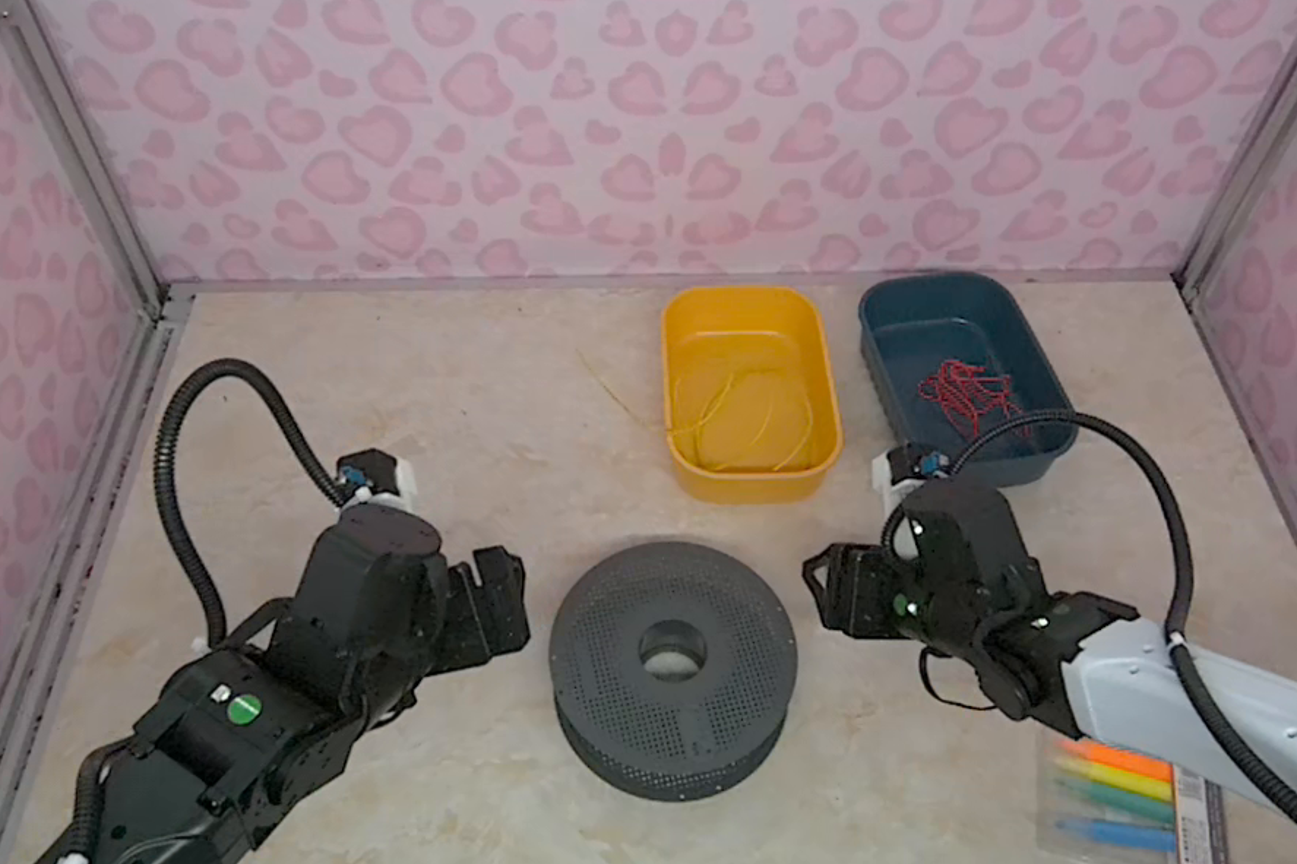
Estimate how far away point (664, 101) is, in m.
1.09
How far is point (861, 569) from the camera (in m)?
0.80
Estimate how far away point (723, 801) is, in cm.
87.1
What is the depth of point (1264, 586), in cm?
99.7
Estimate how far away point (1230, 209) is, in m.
1.17
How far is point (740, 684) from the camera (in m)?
0.86
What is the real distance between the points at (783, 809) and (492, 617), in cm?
33.1
